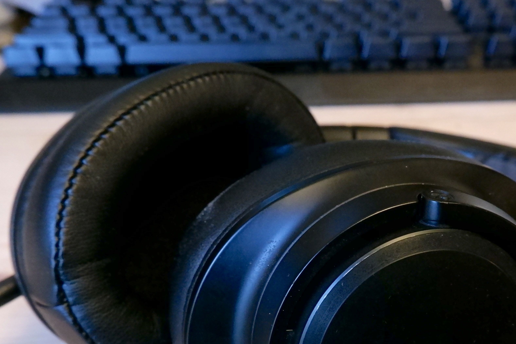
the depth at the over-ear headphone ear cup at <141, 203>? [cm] 24 centimeters
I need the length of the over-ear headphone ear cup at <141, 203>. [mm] 97 millimeters
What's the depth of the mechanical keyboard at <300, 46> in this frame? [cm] 40 centimeters
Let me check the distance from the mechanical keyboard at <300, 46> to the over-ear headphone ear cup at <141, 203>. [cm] 20 centimeters
